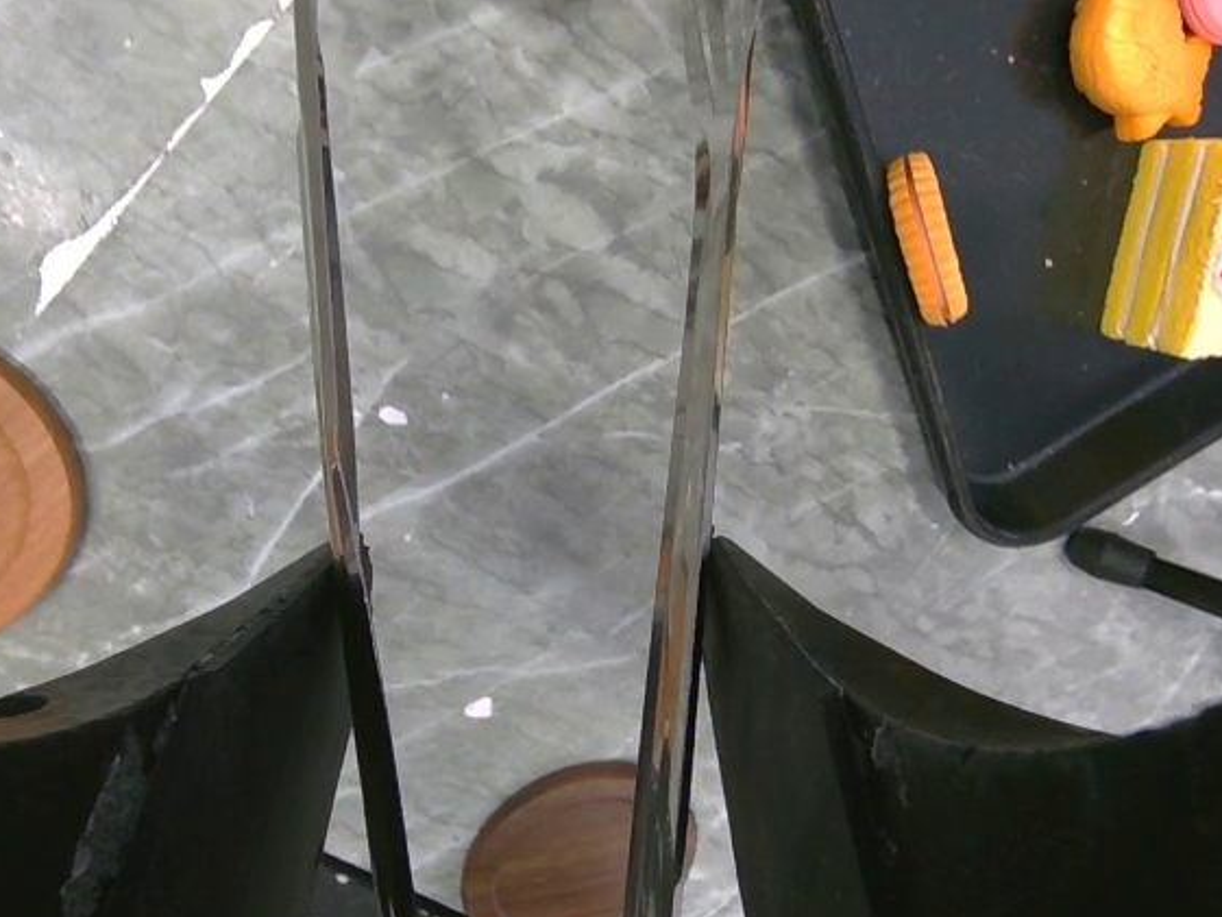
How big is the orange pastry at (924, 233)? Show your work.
True size ≈ 4.7 cm
Edge pixels: (904, 158), (949, 326)
Apparent size = √((949 − 904)² + (326 − 158)²) = 174 px
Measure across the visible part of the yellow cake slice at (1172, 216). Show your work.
True size ≈ 6.6 cm
Edge pixels: (1172, 140), (1172, 353)
Apparent size = 353 − 140 = 213 px
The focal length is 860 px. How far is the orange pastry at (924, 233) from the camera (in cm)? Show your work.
Depth = focal length × true size / apparent size = 860 × 4.7 / 174 = 23.2 cm
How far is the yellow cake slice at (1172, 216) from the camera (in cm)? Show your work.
Depth = focal length × true size / apparent size = 860 × 6.6 / 213 = 26.6 cm
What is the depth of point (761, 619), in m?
0.102
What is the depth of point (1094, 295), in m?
0.289
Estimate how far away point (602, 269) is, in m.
0.241
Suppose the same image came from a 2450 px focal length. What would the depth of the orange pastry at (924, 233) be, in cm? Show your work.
Depth = focal length × true size / apparent size = 2450 × 4.7 / 174 = 66.2 cm
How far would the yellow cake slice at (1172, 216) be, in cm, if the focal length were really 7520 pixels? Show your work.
Depth = focal length × true size / apparent size = 7520 × 6.6 / 213 = 233.0 cm
